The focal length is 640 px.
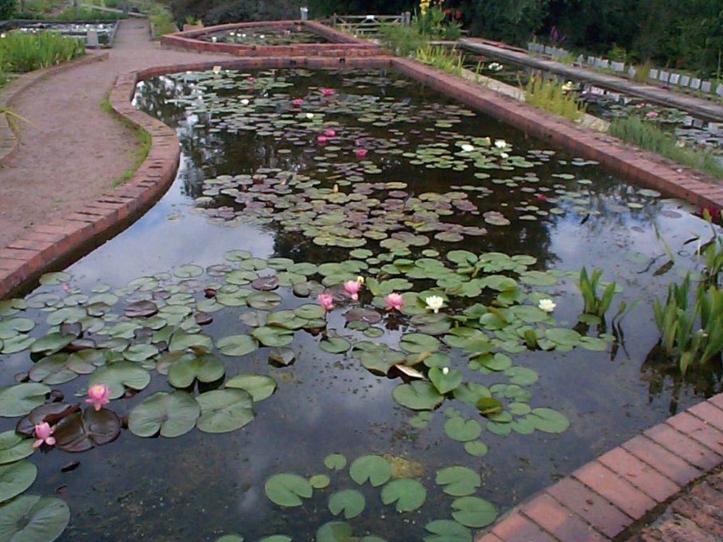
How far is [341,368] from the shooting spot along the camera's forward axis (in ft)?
7.25

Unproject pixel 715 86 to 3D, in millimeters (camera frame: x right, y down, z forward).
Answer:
(3782, -1977, 6899)

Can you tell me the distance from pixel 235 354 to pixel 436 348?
2.33 ft

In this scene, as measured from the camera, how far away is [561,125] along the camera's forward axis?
521 centimetres

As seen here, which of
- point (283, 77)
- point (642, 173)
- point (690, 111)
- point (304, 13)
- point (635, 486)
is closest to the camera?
point (635, 486)

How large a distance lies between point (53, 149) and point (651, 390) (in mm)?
4102

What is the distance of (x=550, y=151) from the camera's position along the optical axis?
4.80 m

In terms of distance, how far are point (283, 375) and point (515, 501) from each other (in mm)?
860

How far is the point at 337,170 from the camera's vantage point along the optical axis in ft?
14.0

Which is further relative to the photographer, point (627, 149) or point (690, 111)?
point (690, 111)

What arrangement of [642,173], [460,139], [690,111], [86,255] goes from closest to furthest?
[86,255] < [642,173] < [460,139] < [690,111]

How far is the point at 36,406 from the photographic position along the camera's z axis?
1.93 meters

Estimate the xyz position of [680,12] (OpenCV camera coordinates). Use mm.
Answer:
(5242, -4257, 10592)

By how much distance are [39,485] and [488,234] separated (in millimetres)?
2350

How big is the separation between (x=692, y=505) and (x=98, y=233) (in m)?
2.79

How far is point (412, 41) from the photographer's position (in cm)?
970

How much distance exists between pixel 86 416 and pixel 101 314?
649mm

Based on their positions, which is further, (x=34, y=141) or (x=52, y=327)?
(x=34, y=141)

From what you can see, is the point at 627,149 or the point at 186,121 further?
the point at 186,121

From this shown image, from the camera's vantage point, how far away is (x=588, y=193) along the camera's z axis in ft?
13.0

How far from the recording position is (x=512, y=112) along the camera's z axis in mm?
5644

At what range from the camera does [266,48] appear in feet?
30.8

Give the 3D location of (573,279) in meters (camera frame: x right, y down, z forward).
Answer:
(0.94, 0.04, 2.85)
